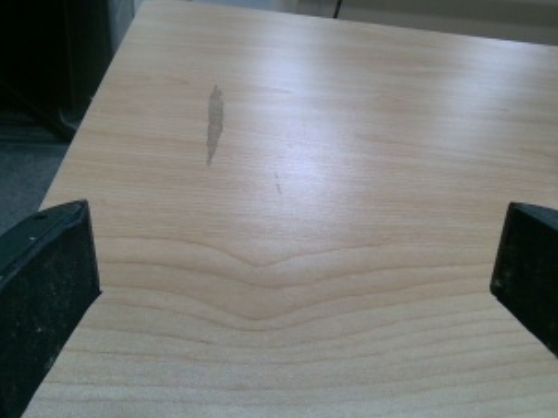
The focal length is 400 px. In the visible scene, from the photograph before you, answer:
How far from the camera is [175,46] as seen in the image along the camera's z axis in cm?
31.5

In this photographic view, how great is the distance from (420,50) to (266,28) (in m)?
0.153

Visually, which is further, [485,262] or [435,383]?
[485,262]

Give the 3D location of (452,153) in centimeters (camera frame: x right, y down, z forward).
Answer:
(10.7, -3.4, 25.4)

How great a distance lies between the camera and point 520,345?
0.503ft

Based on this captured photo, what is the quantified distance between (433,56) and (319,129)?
21.2cm

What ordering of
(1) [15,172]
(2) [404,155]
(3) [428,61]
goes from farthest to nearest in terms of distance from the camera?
(1) [15,172] > (3) [428,61] > (2) [404,155]

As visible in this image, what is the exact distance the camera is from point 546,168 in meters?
0.260

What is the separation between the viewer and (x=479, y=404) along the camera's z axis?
133mm

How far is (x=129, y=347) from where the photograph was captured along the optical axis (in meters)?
0.126

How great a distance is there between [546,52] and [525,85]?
0.453 feet

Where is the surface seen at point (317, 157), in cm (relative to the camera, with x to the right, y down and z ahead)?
(2.1, -2.9, 22.7)

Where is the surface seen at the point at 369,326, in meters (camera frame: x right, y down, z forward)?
(0.033, 0.043, 0.148)

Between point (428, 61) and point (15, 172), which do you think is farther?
point (15, 172)

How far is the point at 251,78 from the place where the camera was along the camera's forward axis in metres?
0.291

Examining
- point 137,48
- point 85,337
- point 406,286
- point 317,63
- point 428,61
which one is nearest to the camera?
point 85,337

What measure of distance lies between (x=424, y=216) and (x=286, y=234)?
0.074 metres

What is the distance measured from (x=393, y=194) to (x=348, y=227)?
0.040 meters

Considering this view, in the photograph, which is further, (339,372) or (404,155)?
(404,155)

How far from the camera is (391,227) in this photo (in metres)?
0.192

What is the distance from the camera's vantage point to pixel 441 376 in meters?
0.138

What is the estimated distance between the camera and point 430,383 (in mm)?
135

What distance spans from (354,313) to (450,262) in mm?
57
